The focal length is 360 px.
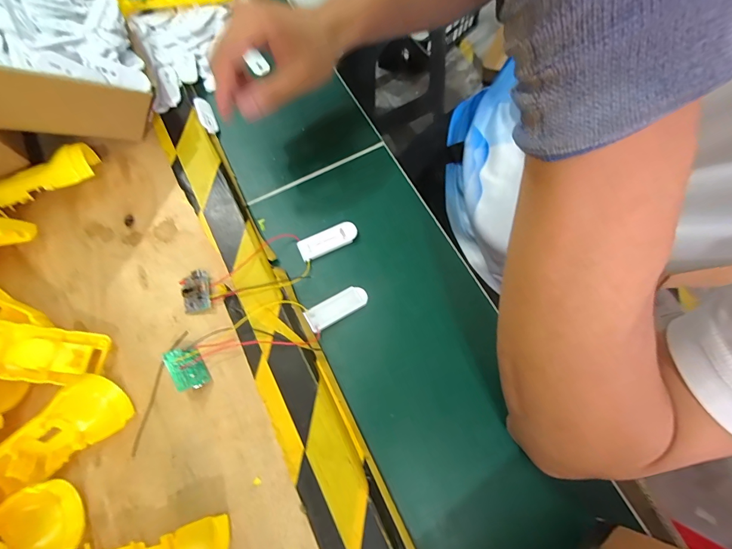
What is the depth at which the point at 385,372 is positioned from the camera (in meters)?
0.321

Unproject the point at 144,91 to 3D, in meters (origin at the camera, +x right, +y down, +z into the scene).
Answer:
(-0.209, -0.173, 0.342)

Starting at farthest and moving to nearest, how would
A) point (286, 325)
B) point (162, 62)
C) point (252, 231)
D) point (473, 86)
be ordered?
point (473, 86), point (162, 62), point (252, 231), point (286, 325)

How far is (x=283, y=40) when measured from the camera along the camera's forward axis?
29.4 centimetres

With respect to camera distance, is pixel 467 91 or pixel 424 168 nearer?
pixel 424 168

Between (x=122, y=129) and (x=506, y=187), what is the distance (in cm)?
40.0

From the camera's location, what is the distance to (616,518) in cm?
25.2

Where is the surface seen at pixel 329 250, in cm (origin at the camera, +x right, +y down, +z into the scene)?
(-3.5, -2.3, 34.7)

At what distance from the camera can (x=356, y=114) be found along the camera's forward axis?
393 mm

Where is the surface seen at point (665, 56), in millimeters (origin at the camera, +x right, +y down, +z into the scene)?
(75, -55, 91)

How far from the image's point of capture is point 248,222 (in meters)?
0.345

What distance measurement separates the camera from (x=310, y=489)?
0.268 metres

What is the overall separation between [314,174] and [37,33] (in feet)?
0.847

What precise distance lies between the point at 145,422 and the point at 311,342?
14.4 cm

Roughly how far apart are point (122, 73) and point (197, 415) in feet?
1.026

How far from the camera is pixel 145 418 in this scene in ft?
0.959

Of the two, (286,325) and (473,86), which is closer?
(286,325)

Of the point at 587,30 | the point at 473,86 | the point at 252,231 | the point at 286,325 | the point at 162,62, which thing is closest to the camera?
the point at 587,30

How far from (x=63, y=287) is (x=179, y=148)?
171mm

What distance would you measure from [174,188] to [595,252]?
1.204 feet

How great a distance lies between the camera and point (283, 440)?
0.919 feet

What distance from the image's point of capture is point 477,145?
17.41 inches
